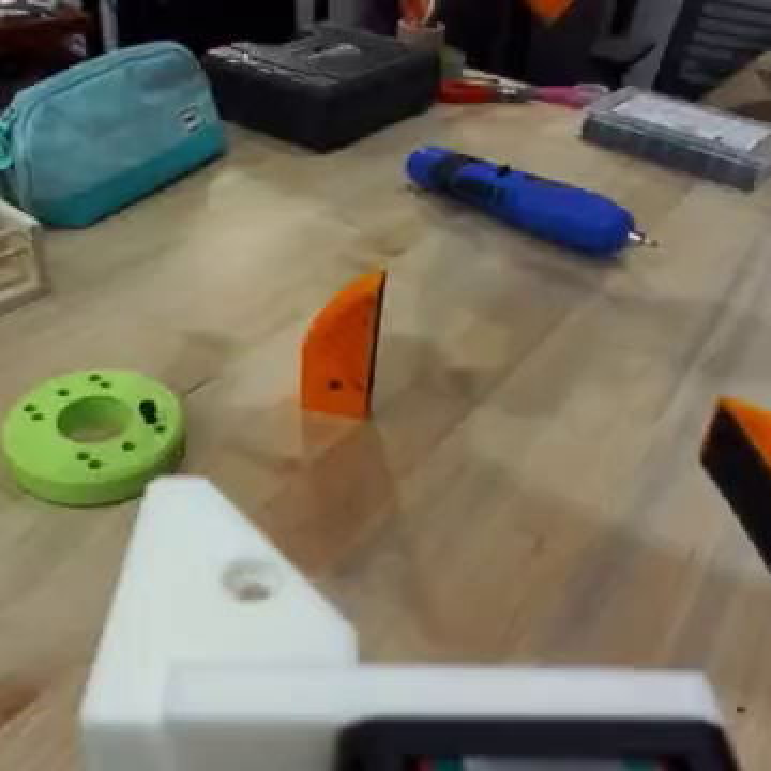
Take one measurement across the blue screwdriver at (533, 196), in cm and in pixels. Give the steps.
True size ≈ 4.5 cm
Edges: (523, 231), (539, 177)
Apparent size = √((539 − 523)² + (231 − 177)²) = 56 px
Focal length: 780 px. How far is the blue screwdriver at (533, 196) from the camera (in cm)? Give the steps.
Distance from the camera = focal length × true size ÷ apparent size = 780 × 4.5 ÷ 56 = 62.7 cm
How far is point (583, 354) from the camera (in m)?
0.52
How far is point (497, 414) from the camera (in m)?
0.46
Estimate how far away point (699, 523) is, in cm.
40.2
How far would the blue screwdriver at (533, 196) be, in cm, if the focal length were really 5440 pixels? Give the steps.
Distance from the camera = focal length × true size ÷ apparent size = 5440 × 4.5 ÷ 56 = 437.1 cm
